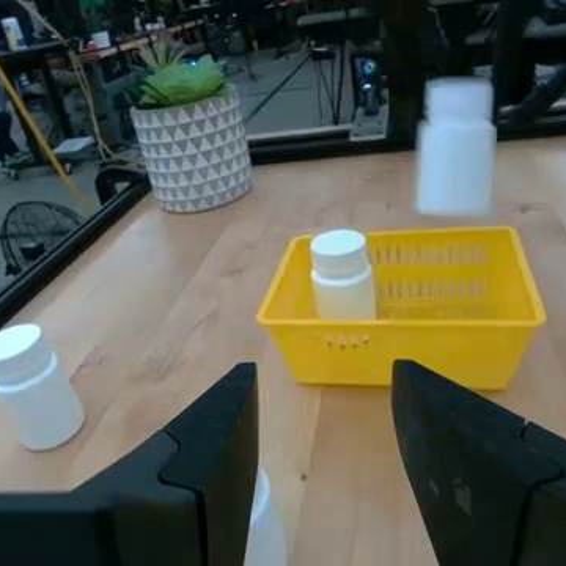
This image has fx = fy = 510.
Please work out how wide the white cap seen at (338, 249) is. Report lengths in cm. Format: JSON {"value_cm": 3.3}
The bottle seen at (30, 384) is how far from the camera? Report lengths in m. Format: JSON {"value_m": 0.292}
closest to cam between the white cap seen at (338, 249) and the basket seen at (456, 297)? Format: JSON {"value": "white cap"}
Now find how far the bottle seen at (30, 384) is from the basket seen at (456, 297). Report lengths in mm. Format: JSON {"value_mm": 282}
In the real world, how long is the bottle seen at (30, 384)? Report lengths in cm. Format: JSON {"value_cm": 7.9}
